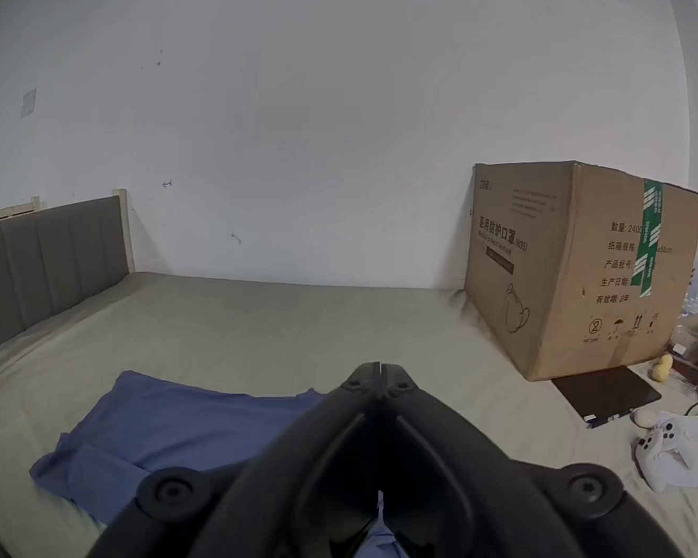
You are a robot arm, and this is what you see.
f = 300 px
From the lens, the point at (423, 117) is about 0.96 m away.
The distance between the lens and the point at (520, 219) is 0.67 m.
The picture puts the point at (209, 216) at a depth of 1.14 m.
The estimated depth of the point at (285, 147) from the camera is 1.03 m.
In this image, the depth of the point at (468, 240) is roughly 1.11 m.
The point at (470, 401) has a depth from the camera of 0.55 m.
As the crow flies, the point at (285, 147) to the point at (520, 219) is 0.84 m.
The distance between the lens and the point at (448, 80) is 0.90 m.
